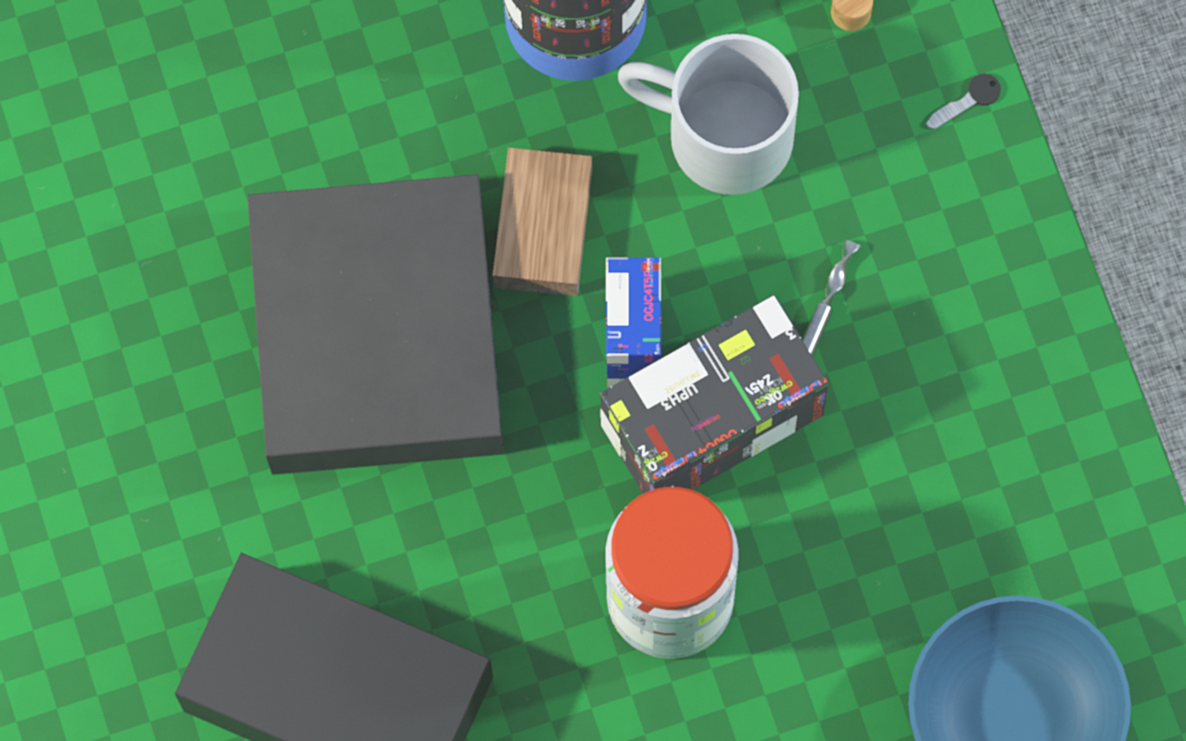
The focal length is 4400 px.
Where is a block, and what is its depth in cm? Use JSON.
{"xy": [542, 221], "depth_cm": 267.1}
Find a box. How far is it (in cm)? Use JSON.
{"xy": [632, 316], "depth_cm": 260.6}
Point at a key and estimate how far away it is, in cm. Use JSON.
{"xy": [972, 97], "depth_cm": 271.4}
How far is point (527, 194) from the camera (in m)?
2.676
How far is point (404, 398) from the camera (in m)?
2.621
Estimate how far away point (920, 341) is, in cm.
267.6
